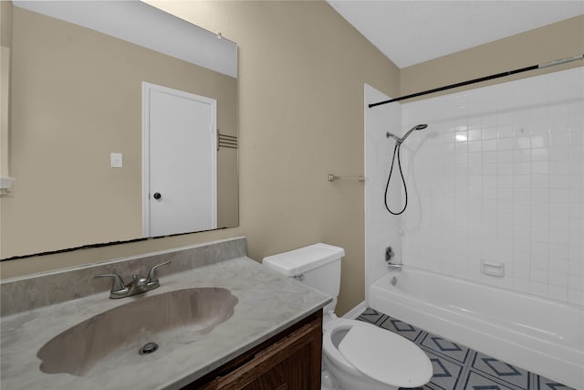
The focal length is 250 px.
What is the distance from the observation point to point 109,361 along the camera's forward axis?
709 mm

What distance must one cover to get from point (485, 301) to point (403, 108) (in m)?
2.05

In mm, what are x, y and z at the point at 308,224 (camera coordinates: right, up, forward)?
(113, -196, 1664)

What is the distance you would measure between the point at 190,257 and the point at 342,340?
895 mm

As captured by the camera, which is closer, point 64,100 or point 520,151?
point 64,100

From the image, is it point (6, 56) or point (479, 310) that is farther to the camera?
point (479, 310)

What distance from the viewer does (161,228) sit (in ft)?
3.34

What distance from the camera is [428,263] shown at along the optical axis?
103 inches

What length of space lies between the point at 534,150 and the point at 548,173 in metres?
0.22

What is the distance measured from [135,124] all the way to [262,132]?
0.61 m

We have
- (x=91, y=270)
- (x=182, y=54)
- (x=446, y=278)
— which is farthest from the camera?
(x=446, y=278)

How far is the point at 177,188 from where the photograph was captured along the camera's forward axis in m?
1.06

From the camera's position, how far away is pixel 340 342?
1359mm

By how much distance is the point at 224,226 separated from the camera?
1.21 meters

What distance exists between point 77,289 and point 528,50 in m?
3.38

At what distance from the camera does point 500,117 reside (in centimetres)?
221

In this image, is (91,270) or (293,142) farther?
(293,142)

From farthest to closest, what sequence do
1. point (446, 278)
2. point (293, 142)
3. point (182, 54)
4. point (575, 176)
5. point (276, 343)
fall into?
1. point (446, 278)
2. point (575, 176)
3. point (293, 142)
4. point (182, 54)
5. point (276, 343)

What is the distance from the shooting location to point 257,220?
1.36 m

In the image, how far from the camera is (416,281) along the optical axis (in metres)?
2.55

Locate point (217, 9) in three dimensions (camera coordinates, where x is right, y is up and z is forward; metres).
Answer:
(-0.36, 0.89, 1.19)

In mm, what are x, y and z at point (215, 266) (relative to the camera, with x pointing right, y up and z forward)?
(-346, -324, 1129)

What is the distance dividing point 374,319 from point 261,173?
5.37 feet
